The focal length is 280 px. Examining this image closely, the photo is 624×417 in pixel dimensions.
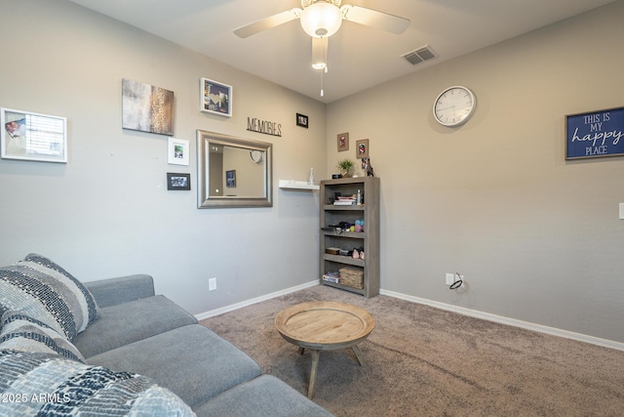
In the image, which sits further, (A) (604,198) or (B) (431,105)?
(B) (431,105)

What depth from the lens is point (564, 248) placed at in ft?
7.44

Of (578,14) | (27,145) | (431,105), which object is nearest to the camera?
(27,145)

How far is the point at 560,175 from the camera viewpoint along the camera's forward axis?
228 centimetres

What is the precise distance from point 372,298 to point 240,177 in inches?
81.1

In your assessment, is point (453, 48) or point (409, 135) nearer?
point (453, 48)

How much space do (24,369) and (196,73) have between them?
2750mm

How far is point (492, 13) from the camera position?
2141 millimetres

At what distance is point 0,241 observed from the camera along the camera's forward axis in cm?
178

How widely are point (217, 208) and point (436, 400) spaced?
235cm

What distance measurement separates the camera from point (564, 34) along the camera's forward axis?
2.25 metres

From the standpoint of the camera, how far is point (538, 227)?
2381 mm

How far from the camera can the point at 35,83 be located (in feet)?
6.15

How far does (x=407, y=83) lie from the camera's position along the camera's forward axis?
316cm

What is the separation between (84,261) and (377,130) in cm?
319

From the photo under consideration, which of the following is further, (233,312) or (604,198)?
(233,312)

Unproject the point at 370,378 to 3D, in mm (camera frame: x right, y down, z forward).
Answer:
(367, 1073, 1746)

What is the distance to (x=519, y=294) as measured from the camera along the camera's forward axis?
2.48 meters

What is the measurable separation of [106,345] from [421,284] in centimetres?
283

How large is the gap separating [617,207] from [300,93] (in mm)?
3251

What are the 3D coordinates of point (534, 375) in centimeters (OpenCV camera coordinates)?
(143, 107, 177)

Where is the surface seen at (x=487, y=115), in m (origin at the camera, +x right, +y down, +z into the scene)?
(1.67, -0.89, 2.64)

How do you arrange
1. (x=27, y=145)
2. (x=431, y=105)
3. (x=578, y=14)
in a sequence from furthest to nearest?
(x=431, y=105) > (x=578, y=14) > (x=27, y=145)
